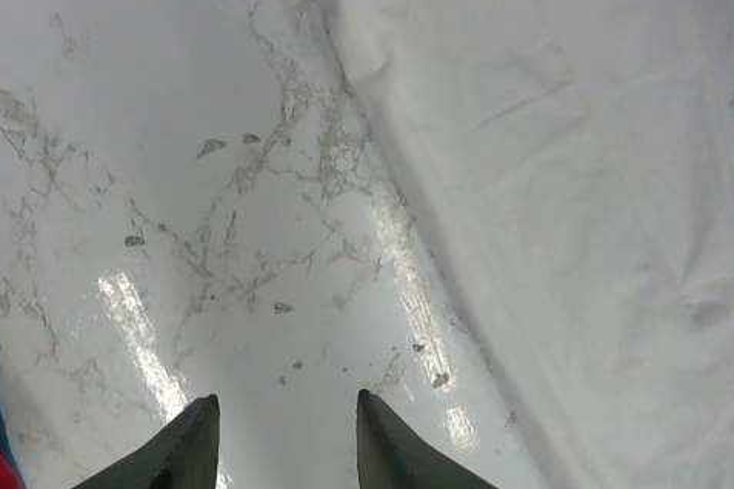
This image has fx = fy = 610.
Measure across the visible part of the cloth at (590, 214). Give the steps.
Real size ≈ 18.5 cm
Opposite edges: (448, 277), (726, 155)
Size in pixels = √((726 − 448)² + (277 − 155)²) = 304 px
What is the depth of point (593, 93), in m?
0.332
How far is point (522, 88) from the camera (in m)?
0.319
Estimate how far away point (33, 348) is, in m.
0.312
